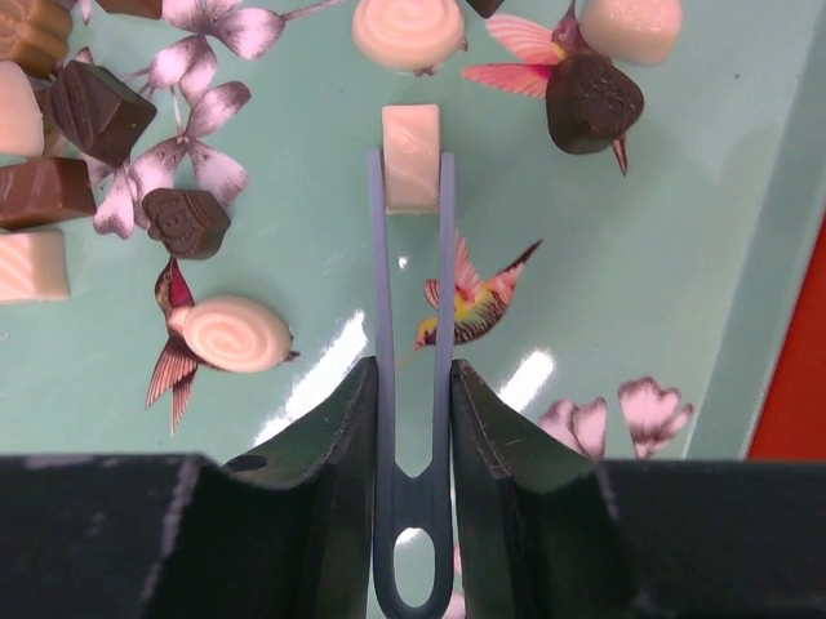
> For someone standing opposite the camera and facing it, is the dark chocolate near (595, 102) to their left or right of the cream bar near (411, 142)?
left
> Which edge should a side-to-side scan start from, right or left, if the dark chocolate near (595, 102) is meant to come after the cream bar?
left
